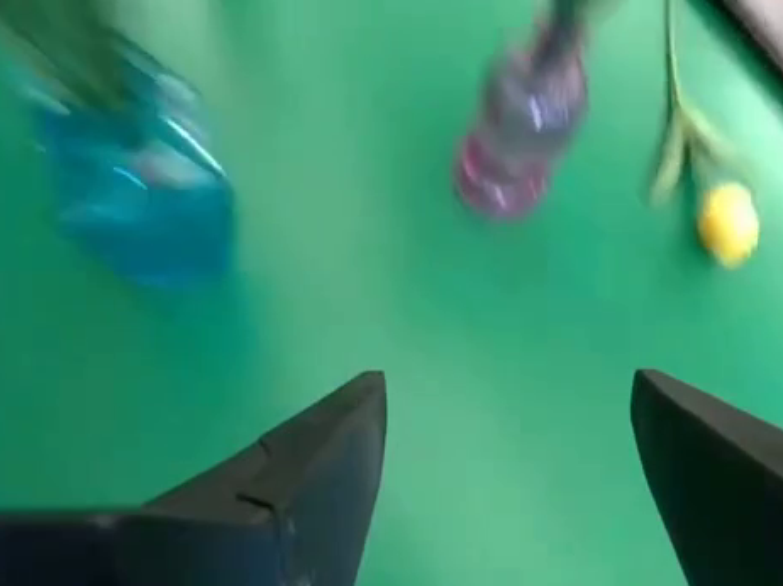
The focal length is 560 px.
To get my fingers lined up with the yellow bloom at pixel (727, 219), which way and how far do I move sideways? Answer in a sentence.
My estimate is 171 millimeters to the right.
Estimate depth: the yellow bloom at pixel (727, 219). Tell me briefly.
Depth: 378 millimeters.
